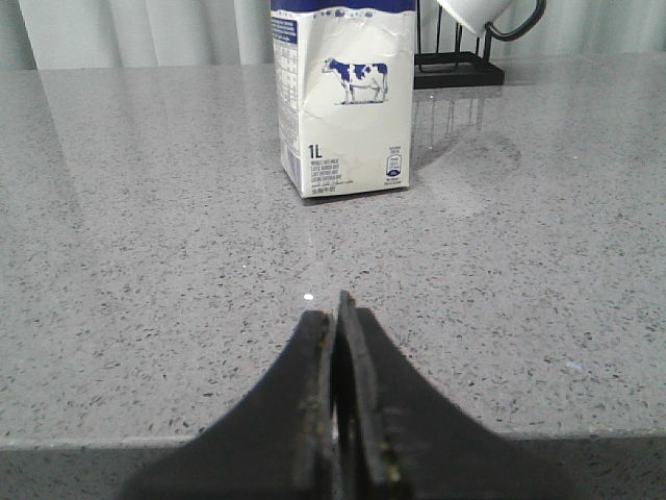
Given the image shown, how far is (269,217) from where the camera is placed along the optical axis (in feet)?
1.03

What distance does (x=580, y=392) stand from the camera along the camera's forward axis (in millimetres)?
186

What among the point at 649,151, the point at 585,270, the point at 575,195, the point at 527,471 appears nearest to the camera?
the point at 527,471

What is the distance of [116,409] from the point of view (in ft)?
0.61

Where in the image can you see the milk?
[346, 99]

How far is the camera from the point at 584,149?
0.40 m

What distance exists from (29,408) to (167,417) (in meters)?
0.05

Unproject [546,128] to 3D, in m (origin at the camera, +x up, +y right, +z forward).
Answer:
(0.085, 0.184, 0.444)

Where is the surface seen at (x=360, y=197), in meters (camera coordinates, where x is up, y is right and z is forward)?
(0.019, 0.018, 0.335)

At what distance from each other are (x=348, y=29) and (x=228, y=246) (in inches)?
5.42

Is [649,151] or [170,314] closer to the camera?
[170,314]

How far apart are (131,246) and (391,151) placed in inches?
6.49

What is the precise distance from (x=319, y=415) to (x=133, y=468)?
143 mm

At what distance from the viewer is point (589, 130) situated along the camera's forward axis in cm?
43.5

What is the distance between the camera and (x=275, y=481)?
2.25 inches

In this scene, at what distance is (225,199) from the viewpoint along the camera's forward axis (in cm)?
33.9

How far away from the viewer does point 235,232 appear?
298 mm

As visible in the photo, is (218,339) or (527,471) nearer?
(527,471)
